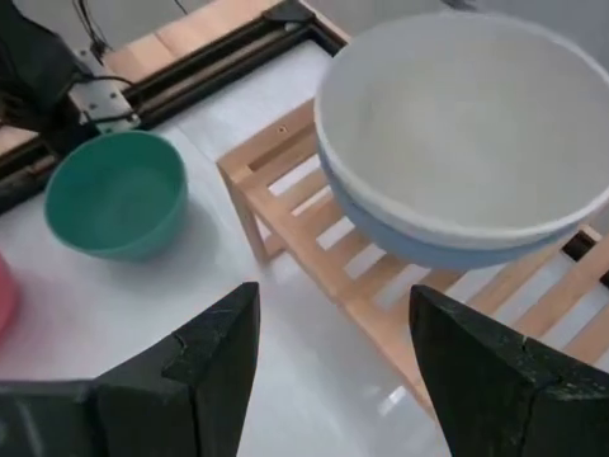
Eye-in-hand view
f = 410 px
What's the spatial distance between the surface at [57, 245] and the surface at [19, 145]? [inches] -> approximately 6.3 inches
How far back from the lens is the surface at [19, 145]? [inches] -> approximately 21.0 inches
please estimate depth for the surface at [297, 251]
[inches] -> approximately 10.5 inches
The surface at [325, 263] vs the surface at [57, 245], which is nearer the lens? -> the surface at [325, 263]
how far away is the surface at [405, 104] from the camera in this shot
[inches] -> approximately 9.7 inches
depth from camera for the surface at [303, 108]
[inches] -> approximately 12.6 inches
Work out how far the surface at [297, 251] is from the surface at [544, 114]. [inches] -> approximately 6.3 inches
